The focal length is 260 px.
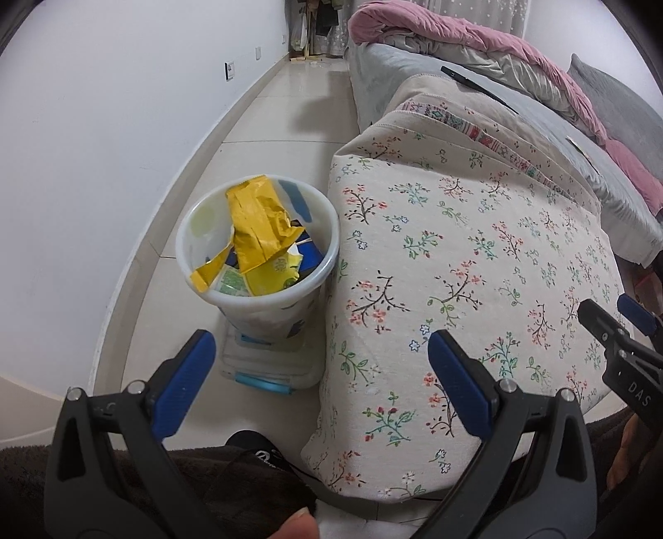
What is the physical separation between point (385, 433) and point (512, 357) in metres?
0.144

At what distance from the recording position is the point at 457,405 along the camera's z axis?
0.071 meters

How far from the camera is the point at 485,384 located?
0.062m

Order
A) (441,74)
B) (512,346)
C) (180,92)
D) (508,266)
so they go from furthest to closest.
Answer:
1. (180,92)
2. (441,74)
3. (508,266)
4. (512,346)

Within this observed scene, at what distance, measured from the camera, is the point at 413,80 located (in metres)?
0.305

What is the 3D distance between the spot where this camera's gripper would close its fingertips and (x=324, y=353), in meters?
0.268

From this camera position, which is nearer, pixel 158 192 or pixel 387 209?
pixel 387 209

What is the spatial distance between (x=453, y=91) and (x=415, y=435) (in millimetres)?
423

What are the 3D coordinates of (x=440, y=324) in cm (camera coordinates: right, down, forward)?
(10.4, 5.6, 20.2)

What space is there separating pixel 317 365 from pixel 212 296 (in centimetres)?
21.2

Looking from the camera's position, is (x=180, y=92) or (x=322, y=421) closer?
(x=322, y=421)

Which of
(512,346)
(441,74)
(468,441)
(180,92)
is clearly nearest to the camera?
(468,441)

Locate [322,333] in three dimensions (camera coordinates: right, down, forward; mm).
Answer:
(1, 115, 395)

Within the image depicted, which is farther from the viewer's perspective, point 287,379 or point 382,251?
point 287,379

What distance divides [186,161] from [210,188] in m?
0.124

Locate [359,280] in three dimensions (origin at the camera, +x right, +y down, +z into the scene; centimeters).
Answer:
(3.3, 1.7, 22.4)

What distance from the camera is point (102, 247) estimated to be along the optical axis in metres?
0.393

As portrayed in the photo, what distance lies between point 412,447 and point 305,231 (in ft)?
0.893

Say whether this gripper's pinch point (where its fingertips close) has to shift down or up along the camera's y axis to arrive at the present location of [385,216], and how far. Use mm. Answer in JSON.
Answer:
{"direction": "up", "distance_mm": 84}

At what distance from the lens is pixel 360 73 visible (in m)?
0.885

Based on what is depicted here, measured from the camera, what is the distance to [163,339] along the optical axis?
19.05 inches

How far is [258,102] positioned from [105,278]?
1.225 m

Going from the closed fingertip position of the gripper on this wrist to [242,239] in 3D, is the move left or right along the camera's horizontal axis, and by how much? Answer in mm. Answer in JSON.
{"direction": "left", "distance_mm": 76}

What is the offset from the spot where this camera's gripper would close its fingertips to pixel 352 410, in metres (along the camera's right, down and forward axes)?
(0.023, 0.077, 0.038)

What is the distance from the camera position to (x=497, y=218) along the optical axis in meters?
0.284

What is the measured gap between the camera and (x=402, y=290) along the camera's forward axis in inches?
8.65

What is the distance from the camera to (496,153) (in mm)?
305
